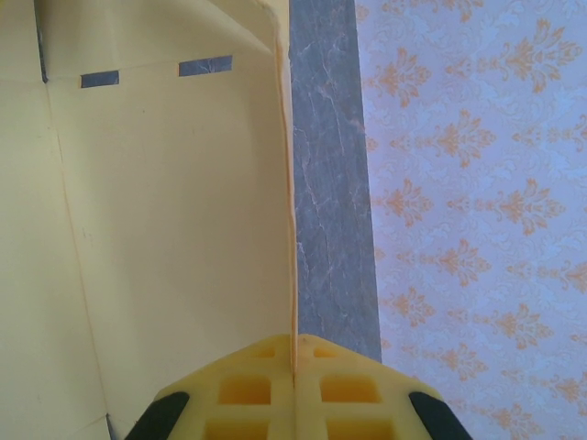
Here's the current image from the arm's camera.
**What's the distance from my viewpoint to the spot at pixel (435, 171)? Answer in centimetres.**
Its depth is about 40.0 centimetres.

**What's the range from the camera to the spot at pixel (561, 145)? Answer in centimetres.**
32.9 centimetres or so.

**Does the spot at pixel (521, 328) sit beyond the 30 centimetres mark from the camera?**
yes

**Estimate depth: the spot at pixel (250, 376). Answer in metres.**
0.072 metres from the camera.

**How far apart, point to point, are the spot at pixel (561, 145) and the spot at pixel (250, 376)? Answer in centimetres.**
That's roughly 37.5 centimetres.

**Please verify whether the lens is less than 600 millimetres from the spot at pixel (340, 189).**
yes

